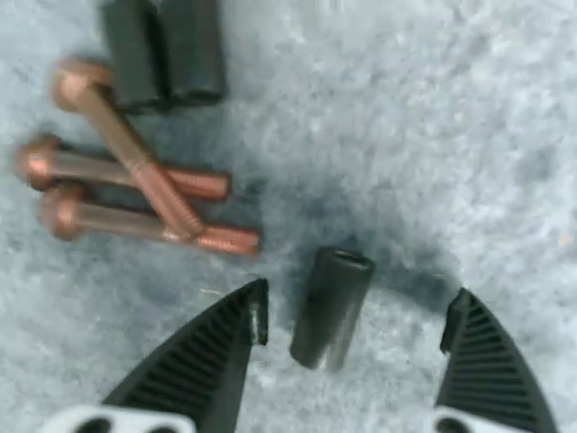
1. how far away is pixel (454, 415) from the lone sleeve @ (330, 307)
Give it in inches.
2 inches
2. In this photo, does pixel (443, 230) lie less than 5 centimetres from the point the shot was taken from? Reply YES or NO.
NO
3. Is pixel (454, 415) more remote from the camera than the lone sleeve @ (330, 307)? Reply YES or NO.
NO
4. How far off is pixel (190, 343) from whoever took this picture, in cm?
9 centimetres
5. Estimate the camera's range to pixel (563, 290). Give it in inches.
5 inches
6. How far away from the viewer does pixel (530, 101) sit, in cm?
11 centimetres
